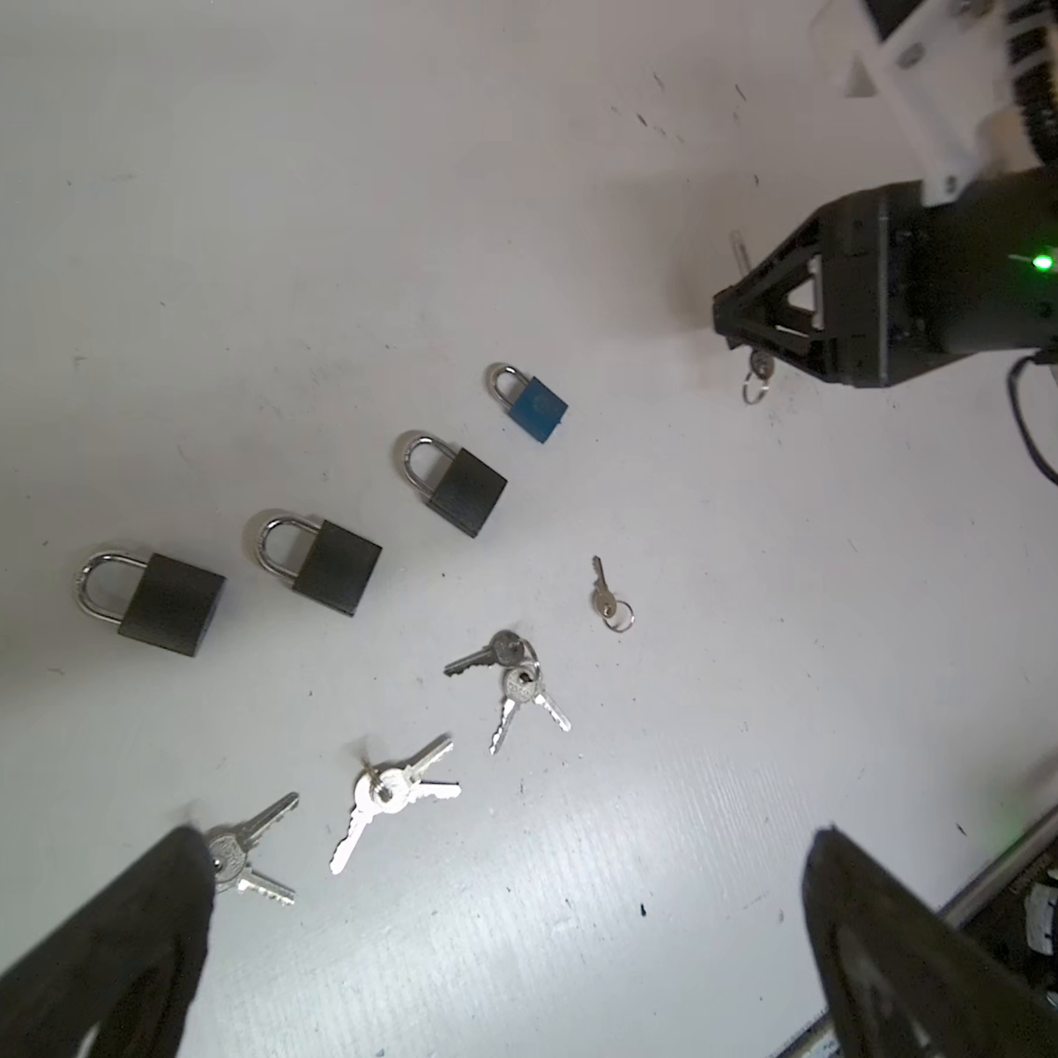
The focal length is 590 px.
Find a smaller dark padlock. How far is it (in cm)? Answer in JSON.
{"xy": [462, 497], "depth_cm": 28.1}
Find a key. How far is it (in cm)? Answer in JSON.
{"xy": [503, 651], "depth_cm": 28.3}
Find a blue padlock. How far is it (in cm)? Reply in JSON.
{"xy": [539, 409], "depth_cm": 30.6}
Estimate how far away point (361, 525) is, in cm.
27.4
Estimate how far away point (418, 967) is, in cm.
24.5
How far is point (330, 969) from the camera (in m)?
0.235
